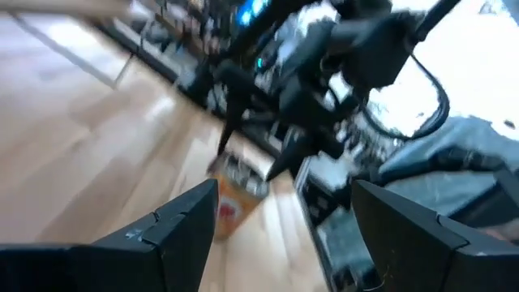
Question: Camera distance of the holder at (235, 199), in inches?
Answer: 13

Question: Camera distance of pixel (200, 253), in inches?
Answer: 3

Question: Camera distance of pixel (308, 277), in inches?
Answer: 17

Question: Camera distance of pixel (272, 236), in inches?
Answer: 18

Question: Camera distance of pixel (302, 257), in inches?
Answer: 19

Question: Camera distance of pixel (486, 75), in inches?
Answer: 96

